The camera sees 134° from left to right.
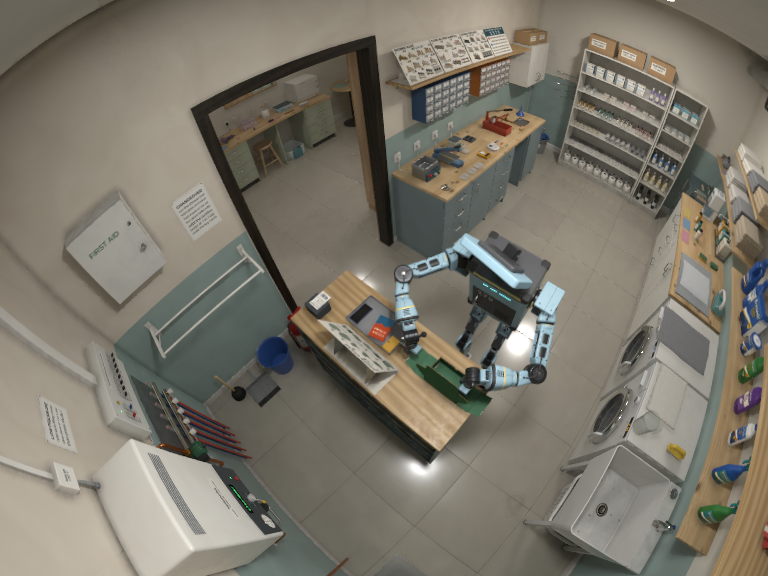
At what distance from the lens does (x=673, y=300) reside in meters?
1.803

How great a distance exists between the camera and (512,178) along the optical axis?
12.703ft

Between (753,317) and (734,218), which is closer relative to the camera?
(753,317)

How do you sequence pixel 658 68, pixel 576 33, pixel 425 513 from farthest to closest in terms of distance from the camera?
pixel 576 33, pixel 658 68, pixel 425 513

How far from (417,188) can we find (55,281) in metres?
2.664

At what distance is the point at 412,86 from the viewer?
78.60 inches

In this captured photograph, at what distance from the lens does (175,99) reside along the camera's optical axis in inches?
46.07

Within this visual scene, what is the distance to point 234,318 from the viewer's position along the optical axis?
229.5 cm

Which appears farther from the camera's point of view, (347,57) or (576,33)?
(576,33)

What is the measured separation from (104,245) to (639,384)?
3.096 meters

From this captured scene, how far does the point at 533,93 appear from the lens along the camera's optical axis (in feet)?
13.092

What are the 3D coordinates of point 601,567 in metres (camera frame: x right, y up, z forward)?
(1.374, -1.766, 1.202)

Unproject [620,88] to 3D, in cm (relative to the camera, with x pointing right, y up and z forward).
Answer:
(287.1, 242.2, 273.3)

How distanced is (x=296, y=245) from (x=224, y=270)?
5.256ft

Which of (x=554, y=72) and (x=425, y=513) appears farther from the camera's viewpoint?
(x=554, y=72)

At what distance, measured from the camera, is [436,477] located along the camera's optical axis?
2.103 meters

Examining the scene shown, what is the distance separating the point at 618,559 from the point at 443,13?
3.966m

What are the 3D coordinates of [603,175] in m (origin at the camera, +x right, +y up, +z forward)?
(3.105, 1.592, 3.740)

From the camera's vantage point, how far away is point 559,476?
1.971 meters

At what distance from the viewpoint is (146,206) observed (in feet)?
4.452

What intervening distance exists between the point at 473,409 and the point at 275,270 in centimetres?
167.6

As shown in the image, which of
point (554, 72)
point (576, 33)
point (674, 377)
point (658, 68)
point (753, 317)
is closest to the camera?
point (753, 317)

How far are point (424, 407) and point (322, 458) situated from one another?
45.42 inches
